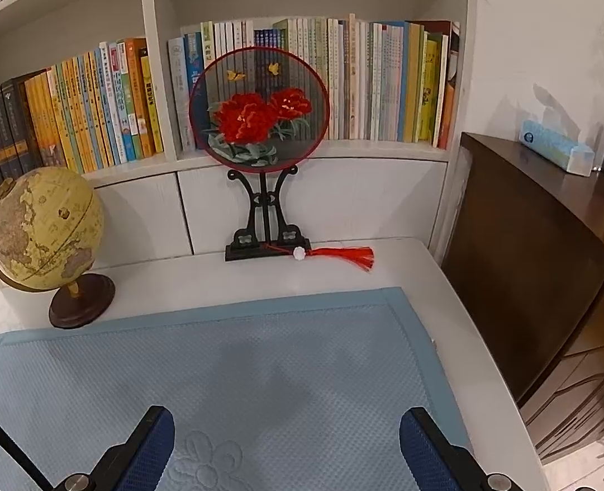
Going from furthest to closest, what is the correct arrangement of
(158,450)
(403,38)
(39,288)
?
(403,38) → (39,288) → (158,450)

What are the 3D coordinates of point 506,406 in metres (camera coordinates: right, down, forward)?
(0.269, 0.190, 0.351)

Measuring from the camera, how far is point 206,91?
1.487 feet

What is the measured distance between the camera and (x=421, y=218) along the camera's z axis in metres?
0.644

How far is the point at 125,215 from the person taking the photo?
1.801ft

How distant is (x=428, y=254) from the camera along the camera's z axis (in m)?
0.622

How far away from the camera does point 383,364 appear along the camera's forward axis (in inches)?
15.88

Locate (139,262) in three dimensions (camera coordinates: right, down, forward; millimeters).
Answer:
(-306, 22, 604)

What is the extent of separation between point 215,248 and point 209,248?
1.3cm

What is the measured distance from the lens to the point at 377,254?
0.616m

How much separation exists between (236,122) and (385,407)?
0.430 meters

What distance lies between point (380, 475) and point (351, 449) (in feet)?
0.139

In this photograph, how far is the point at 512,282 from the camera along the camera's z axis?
1.499 feet

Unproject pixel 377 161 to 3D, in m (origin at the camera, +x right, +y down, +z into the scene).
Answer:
(0.127, -0.146, 0.570)

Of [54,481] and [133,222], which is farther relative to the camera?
[133,222]

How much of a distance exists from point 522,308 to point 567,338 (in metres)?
0.103

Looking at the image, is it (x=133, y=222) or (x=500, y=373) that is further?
(x=133, y=222)

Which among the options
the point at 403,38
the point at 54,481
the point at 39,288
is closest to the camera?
the point at 54,481

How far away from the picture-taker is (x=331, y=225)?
622mm

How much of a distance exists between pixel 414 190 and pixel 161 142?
1.499ft

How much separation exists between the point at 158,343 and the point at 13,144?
0.452 metres

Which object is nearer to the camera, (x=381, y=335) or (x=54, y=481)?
(x=54, y=481)

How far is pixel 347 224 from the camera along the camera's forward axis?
0.627 metres
